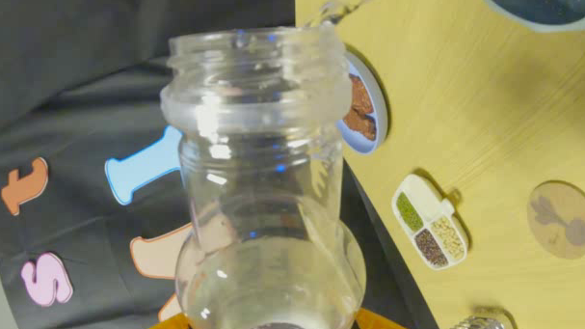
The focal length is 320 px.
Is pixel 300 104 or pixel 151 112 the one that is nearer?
pixel 300 104

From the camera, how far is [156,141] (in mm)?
892

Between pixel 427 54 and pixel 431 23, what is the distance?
1.67 inches

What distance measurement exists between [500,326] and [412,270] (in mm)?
256

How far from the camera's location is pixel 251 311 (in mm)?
82

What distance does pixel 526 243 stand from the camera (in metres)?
0.252

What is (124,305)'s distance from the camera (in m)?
0.701

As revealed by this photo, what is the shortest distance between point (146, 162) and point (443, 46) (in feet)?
2.740

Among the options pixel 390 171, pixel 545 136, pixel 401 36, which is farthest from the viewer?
pixel 390 171

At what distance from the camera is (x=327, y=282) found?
87mm

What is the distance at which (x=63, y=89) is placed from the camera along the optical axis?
892 mm

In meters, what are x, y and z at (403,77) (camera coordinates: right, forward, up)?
(0.140, 0.371, 0.128)

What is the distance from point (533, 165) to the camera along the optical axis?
22.4cm

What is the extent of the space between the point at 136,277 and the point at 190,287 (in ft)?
2.659

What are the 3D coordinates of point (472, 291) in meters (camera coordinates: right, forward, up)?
(0.265, 0.369, -0.205)

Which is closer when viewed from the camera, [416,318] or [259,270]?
[259,270]

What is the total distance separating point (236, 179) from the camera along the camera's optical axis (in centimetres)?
7.3

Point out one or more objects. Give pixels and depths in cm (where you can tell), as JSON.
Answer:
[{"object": "round cork coaster", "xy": [562, 220]}, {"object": "wooden table", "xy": [523, 134], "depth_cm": 22.5}]
